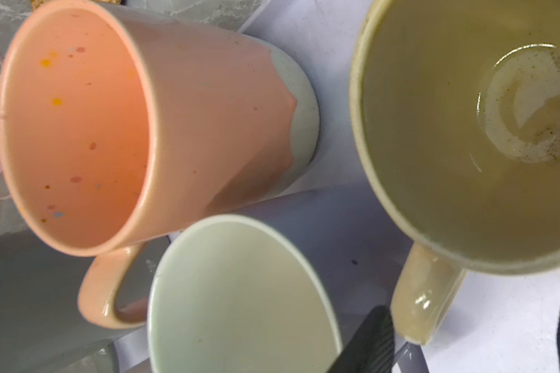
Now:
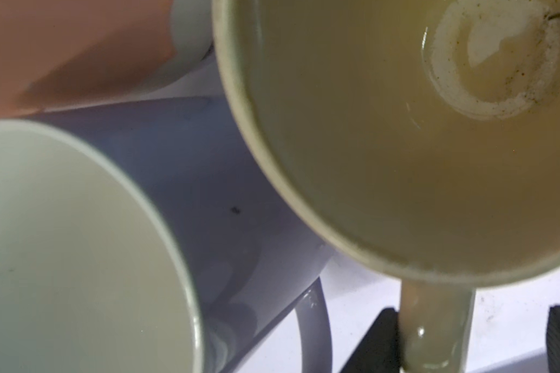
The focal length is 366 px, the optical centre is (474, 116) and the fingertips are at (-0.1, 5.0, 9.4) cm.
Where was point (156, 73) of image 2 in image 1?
[281, 178]
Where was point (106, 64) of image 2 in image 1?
[253, 175]
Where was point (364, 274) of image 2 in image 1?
[452, 328]
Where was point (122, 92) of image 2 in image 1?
[263, 195]
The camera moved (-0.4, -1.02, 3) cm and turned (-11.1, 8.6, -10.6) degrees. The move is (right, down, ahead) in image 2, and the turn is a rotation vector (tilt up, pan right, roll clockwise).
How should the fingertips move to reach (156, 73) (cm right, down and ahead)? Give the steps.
Match in image 1: (281, 178)
Lens distortion: small
Without the rotation = (281, 178) rotated by (11.1, -8.6, 10.6) degrees = (203, 64)
Shift in x = 203 − 156 = 47 px
Pixels from centre = 203 − 474 = -271 px
Depth = (focal length × move right − pixels from centre × move ahead) / shift = (366 × (-0.4) − (-271) × 3) / 47 = (-146.4 − (-813)) / 47 = 666.6 / 47 = 14.2 cm
Right of the camera = (x − centre x) × depth / focal length = (156 − 474) × 14.2 / 366 = -12.3 cm
Down from the camera = (y − centre y) × depth / focal length = (73 − 116) × 14.2 / 366 = -1.7 cm
From the fingertips = (right, down, depth) − fingertips = (-12.3, -1.7, 14.2) − (-0.1, 5.0, 9.4) = (-12.2, -6.7, 4.8) cm
If I closed now, would that point be between the fingertips? no
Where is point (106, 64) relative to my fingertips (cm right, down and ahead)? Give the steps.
Match in image 1: (253, 175)
Lens distortion: small
Without the rotation = (253, 175) rotated by (11.1, -8.6, 10.6) degrees = (169, 55)
Shift in x = 169 − 106 = 63 px
Pixels from centre = 169 − 474 = -305 px
Depth = (focal length × move right − pixels from centre × move ahead) / shift = (366 × (-0.4) − (-305) × 3) / 63 = (-146.4 − (-915)) / 63 = 768.6 / 63 = 12.2 cm
Right of the camera = (x − centre x) × depth / focal length = (106 − 474) × 12.2 / 366 = -12.3 cm
Down from the camera = (y − centre y) × depth / focal length = (64 − 116) × 12.2 / 366 = -1.7 cm
From the fingertips = (right, down, depth) − fingertips = (-12.3, -1.7, 12.2) − (-0.1, 5.0, 9.4) = (-12.2, -6.7, 2.8) cm
If I closed now, would that point be between the fingertips? no
